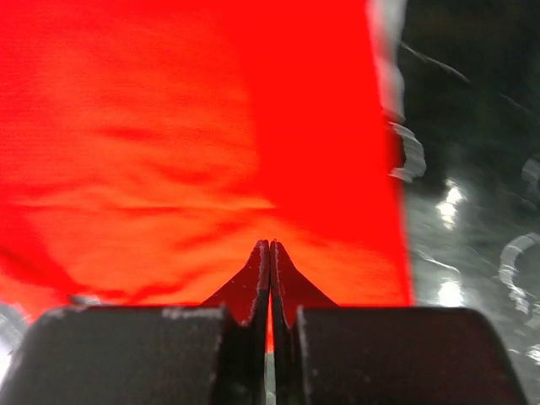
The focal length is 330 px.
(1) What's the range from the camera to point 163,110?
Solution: It's about 6.4 inches away.
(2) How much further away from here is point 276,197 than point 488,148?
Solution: Approximately 1.7 inches.
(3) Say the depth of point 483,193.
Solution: 4.7 inches from the camera.
